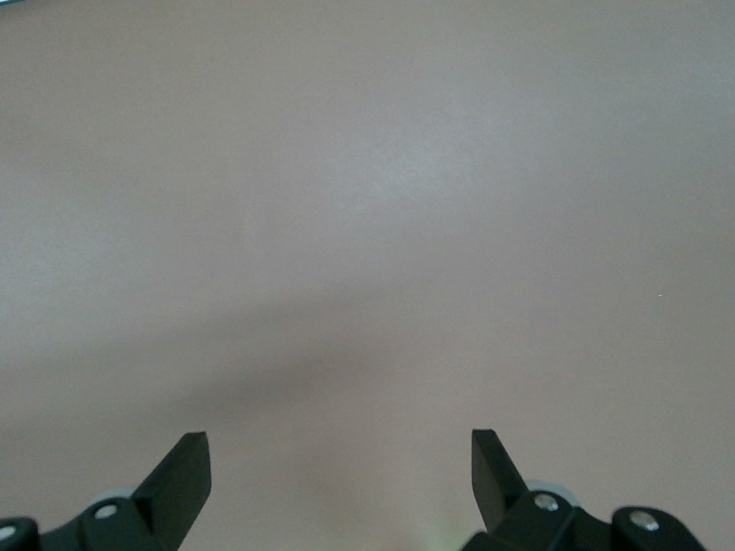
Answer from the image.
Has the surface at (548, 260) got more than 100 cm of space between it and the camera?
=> no
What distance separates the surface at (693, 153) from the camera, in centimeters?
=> Around 61.7 cm.
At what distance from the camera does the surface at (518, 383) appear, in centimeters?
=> 65.8 cm from the camera.
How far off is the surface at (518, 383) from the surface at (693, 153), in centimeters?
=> Roughly 40.8 cm in a straight line.
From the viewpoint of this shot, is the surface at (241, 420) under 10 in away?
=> no
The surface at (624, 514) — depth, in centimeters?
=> Around 9.9 cm.
